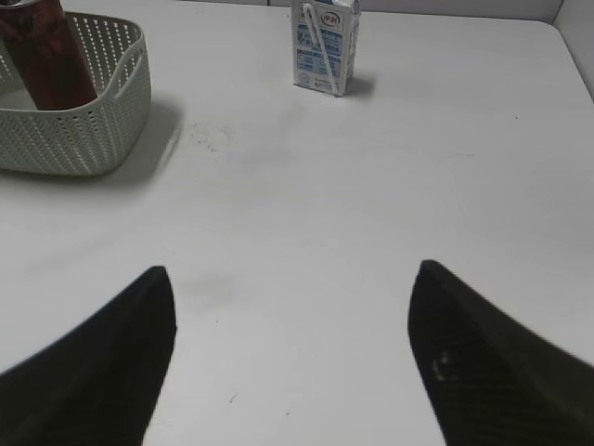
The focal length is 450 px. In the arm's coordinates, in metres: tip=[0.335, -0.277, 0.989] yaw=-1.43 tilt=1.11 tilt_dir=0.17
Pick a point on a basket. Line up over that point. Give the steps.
Basket: at (84, 130)
Spot straight below the gripper: below the image
Offset right in the image ≈ -0.170 m
Offset up in the image ≈ 0.226 m
Image right, in the arm's axes = (cos(yaw), sin(yaw)) = (cos(-1.43), sin(-1.43)) = (0.140, -0.990)
Image up, in the arm's axes = (-sin(yaw), cos(yaw)) = (0.990, 0.140)
Move = offset right * image right + offset up * image up = -0.170 * (0.140, -0.990) + 0.226 * (0.990, 0.140) = (0.200, 0.200) m
Target = tip + move = (0.335, -0.277) + (0.200, 0.200) = (0.535, -0.077) m
Length of the move = sqrt(0.200^2 + 0.200^2) = 0.283 m
Already lined up (within 0.02 m)? 0.283 >= 0.02, so no
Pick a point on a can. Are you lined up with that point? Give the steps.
Can: at (51, 56)
Spot straight below the gripper: below the image
Offset right in the image ≈ -0.197 m
Offset up in the image ≈ 0.277 m
Image right, in the arm's axes = (cos(yaw), sin(yaw)) = (cos(-1.43), sin(-1.43)) = (0.140, -0.990)
Image up, in the arm's axes = (-sin(yaw), cos(yaw)) = (0.990, 0.140)
Move = offset right * image right + offset up * image up = -0.197 * (0.140, -0.990) + 0.277 * (0.990, 0.140) = (0.247, 0.234) m
Target = tip + move = (0.335, -0.277) + (0.247, 0.234) = (0.582, -0.043) m
Length of the move = sqrt(0.247^2 + 0.234^2) = 0.340 m
Lined up (within 0.02 m)? 0.340 >= 0.02, so no
